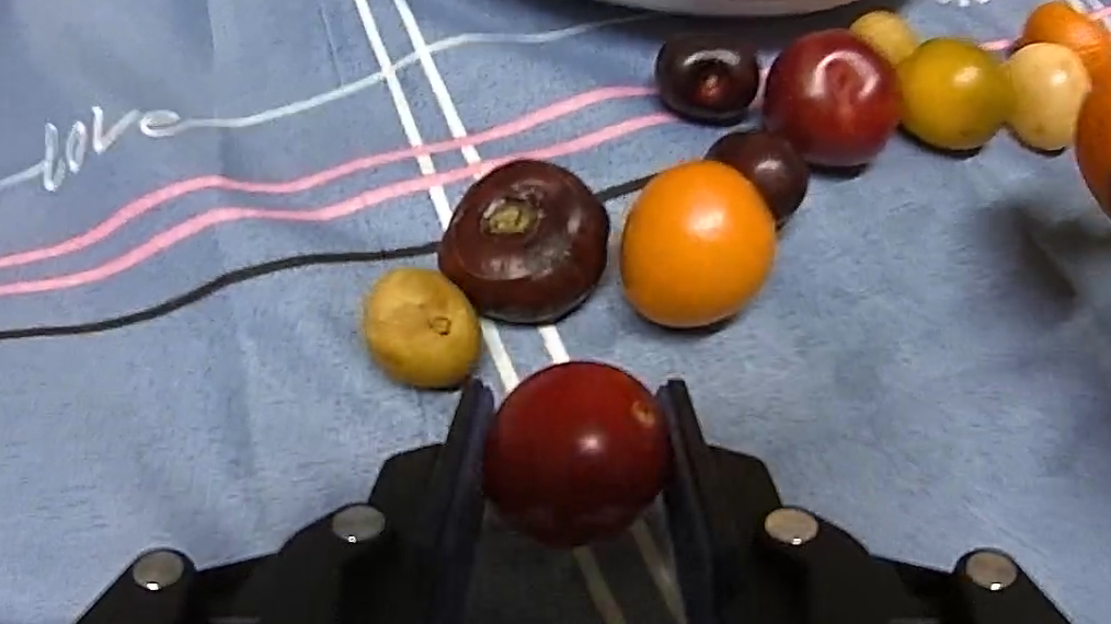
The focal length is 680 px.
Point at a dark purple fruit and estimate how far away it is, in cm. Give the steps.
Position in the image: (708, 77)
Edges: (655, 70), (758, 88)
Size in pixels = √((758 − 655)² + (88 − 70)²) = 105 px
Physical size ≈ 3.2 cm
Depth = focal length × physical size / size in pixels = 680 × 3.2 / 105 = 20.7 cm
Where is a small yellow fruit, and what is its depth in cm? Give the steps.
Position in the image: (421, 324)
Edges: (421, 268), (421, 388)
Size in pixels = 388 − 268 = 120 px
Physical size ≈ 2.7 cm
Depth = focal length × physical size / size in pixels = 680 × 2.7 / 120 = 15.3 cm
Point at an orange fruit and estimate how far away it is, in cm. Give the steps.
Position in the image: (701, 235)
Edges: (698, 161), (698, 326)
Size in pixels = 326 − 161 = 165 px
Physical size ≈ 3.7 cm
Depth = focal length × physical size / size in pixels = 680 × 3.7 / 165 = 15.2 cm
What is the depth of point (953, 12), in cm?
24.8
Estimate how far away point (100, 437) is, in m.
0.14
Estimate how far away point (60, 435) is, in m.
0.14
